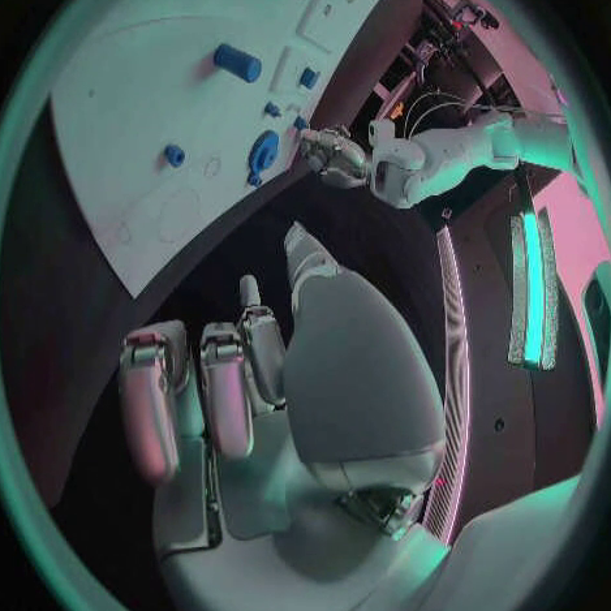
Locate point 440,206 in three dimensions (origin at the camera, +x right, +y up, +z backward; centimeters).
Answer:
(194.9, 113.6, -192.9)

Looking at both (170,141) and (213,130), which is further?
(213,130)

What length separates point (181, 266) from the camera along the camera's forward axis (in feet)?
0.85

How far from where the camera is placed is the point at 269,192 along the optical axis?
1.310 feet

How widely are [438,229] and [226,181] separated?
286.9cm

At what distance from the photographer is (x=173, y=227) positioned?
17.2 cm

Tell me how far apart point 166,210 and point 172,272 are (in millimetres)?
125

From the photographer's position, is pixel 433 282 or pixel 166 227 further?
pixel 433 282

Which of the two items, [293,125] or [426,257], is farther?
[426,257]

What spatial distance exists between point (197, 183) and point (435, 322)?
1.70m

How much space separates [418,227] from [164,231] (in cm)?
224.5

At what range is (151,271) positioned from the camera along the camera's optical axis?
173mm

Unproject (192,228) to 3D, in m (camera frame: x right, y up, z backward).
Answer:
(-0.160, 0.088, -0.209)

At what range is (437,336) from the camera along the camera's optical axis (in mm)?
1236

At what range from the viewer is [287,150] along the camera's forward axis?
31.0cm

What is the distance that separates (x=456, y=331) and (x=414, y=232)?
2.982 feet

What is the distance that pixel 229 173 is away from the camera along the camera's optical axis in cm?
21.0

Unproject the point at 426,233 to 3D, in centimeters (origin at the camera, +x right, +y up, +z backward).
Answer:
(149.2, 70.5, -179.7)

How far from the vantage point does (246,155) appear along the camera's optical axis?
0.21 metres

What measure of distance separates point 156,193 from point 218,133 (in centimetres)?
8.2

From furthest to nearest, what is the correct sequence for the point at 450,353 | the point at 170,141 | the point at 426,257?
the point at 426,257
the point at 450,353
the point at 170,141

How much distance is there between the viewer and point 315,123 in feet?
1.06

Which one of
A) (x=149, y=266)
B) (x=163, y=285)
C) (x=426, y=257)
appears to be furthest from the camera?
(x=426, y=257)
